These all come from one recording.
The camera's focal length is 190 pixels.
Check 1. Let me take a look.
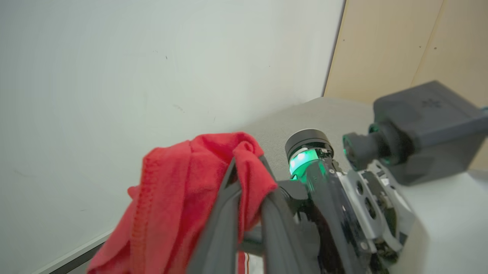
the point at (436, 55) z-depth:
30.9 inches
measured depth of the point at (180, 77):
24.3 inches
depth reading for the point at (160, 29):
20.4 inches
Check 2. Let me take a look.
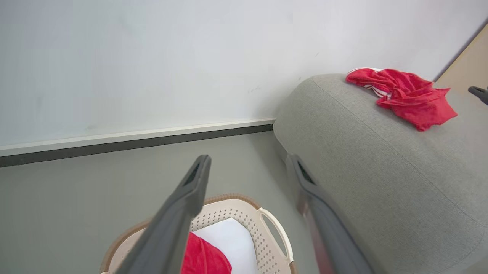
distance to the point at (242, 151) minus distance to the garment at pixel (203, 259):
13.8 inches
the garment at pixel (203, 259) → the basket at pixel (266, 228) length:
5.5 inches
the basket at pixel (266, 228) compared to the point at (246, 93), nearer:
the basket at pixel (266, 228)
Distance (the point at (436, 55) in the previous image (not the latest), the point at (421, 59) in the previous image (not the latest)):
2.3 inches
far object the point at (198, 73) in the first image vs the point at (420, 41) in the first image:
the point at (420, 41) in the first image
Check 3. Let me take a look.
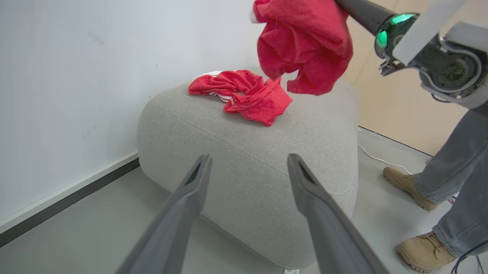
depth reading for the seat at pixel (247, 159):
14.6 inches
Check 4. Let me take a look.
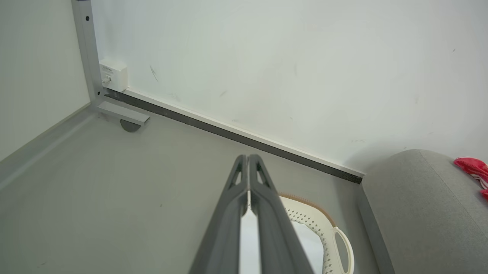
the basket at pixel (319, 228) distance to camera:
19.9 inches
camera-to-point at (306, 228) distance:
21.1 inches
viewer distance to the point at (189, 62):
25.0 inches
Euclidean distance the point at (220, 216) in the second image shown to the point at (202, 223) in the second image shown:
1.7 inches
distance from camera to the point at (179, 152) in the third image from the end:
25.2 inches
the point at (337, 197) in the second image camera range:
18.3 inches
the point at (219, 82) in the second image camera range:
22.6 inches
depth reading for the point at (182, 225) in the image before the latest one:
2.8 inches
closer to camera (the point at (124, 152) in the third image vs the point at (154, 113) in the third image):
the point at (154, 113) in the third image
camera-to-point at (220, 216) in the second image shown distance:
17.1 inches
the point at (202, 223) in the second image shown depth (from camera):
16.6 inches
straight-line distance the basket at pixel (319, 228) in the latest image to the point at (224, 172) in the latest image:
13.8 inches
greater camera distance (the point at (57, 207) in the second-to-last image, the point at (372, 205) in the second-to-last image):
the point at (372, 205) in the second-to-last image
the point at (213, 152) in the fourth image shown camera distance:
28.6 inches
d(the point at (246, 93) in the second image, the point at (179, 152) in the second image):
12.3 inches
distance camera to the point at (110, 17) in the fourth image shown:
22.5 inches
